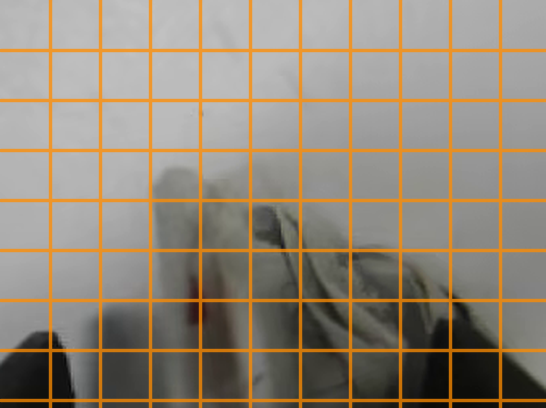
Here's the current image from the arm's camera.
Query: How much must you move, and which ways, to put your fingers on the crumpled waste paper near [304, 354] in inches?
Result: 0.3 inches right, 0.3 inches up, 0.0 inches back
